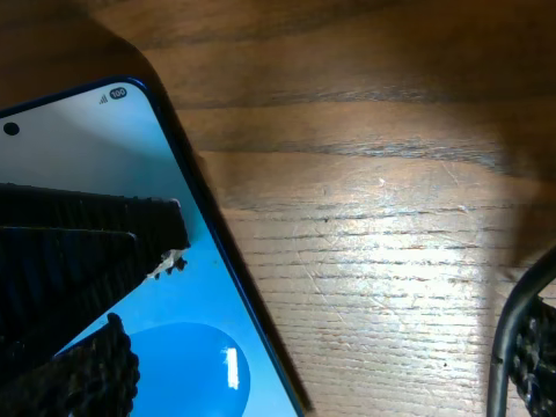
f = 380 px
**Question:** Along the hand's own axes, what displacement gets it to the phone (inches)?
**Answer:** left by 2.6, up by 1.6, forward by 1.7

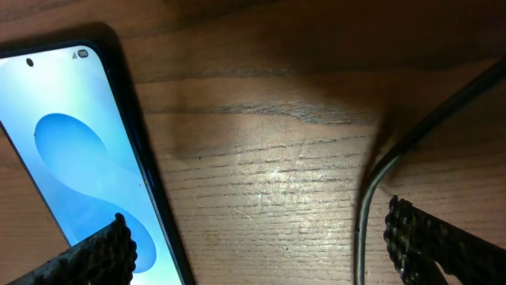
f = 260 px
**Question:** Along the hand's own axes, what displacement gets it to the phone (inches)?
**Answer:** left by 3.2, up by 1.2, forward by 1.4

